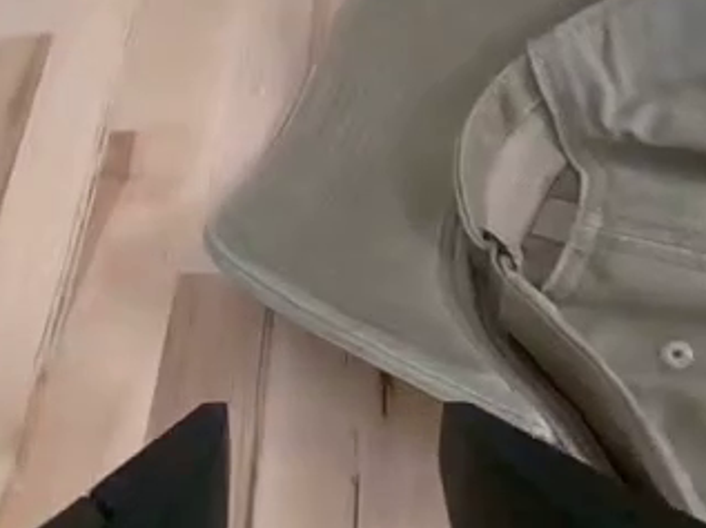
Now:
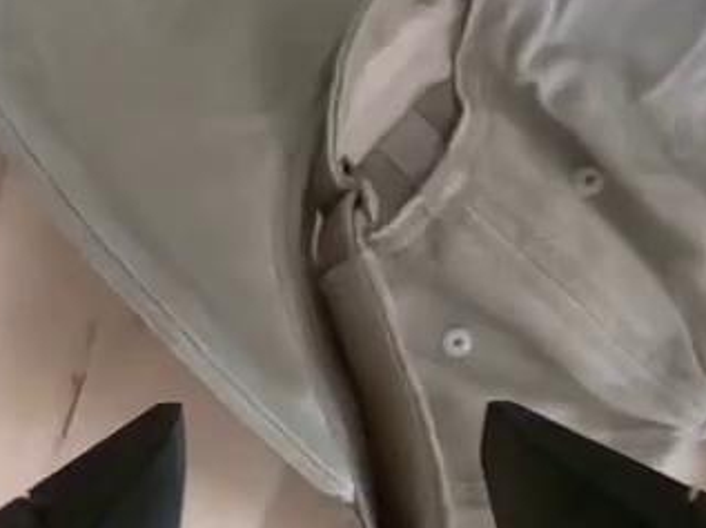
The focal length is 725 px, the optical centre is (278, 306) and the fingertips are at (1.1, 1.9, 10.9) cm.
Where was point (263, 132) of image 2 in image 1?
[422, 240]
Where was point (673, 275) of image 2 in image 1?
out of view
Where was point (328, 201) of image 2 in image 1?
[484, 266]
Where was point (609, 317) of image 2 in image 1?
out of view
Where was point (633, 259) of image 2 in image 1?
out of view
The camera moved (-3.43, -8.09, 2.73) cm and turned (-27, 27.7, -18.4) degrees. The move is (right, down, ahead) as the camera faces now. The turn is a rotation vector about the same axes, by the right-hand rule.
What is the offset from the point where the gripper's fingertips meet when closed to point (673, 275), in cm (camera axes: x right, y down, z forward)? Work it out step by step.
Same point in image 1: out of view, so can't triangulate
Depth by eye ≈ 19.3 cm
Right of the camera = (x − centre x) × depth ÷ focal length = (673 − 278) × 19.3 ÷ 725 = 10.5 cm
Down from the camera = (y − centre y) × depth ÷ focal length = (275 − 306) × 19.3 ÷ 725 = -0.8 cm
From the fingertips = (right, down, depth) − fingertips = (10.5, -0.8, 19.3) − (1.1, 1.9, 10.9) = (9.4, -2.7, 8.4) cm
Between the fingers? no
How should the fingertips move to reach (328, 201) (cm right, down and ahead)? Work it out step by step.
Same point in image 1: (484, 266)
Lens distortion: small
Corrected for the turn = (484, 266) rotated by (27, -27.7, 18.4) degrees = (193, -91)
Parallax in y = -91 − 201 = -292 px
Pixels from centre = -91 − 306 = -397 px
Depth = (focal length × move down − pixels from centre × move ahead) ÷ parallax = (725 × (-8.09) − (-397) × 2.73) ÷ (-292) = (-5865.25 − (-1083.81)) ÷ (-292) = -4781.44 ÷ (-292) = 16.4 cm
Right of the camera = (x − centre x) × depth ÷ focal length = (328 − 278) × 16.4 ÷ 725 = 1.1 cm
Down from the camera = (y − centre y) × depth ÷ focal length = (201 − 306) × 16.4 ÷ 725 = -2.4 cm
From the fingertips = (right, down, depth) − fingertips = (1.1, -2.4, 16.4) − (1.1, 1.9, 10.9) = (0.0, -4.3, 5.5) cm
Between the fingers? no
